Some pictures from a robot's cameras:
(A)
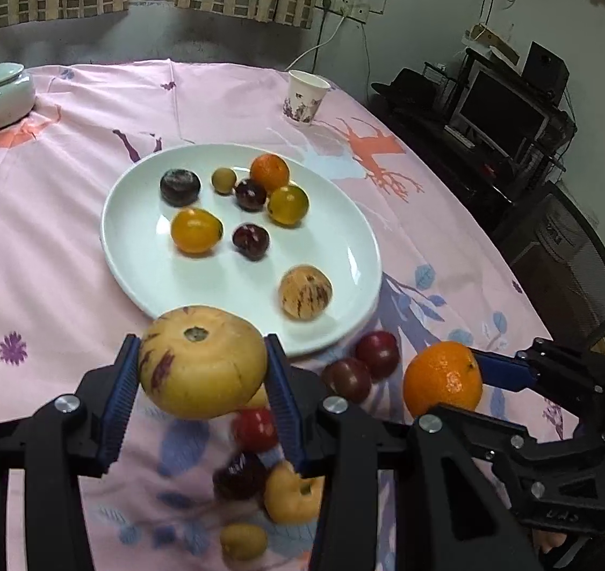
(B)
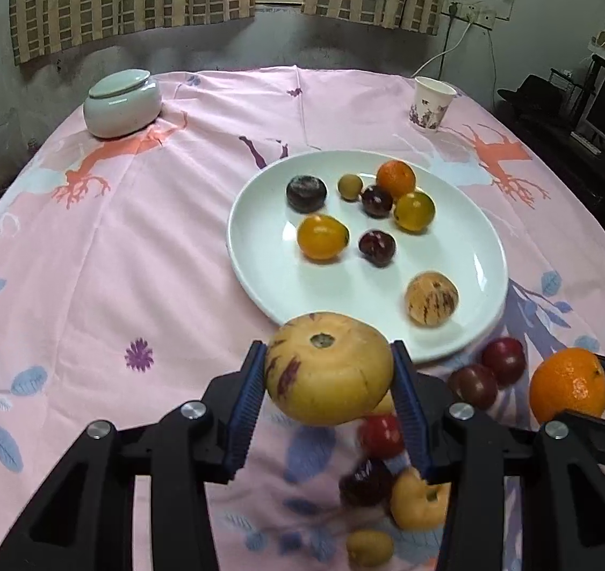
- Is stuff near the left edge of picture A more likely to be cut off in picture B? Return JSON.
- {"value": "no"}
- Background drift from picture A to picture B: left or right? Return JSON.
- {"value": "right"}
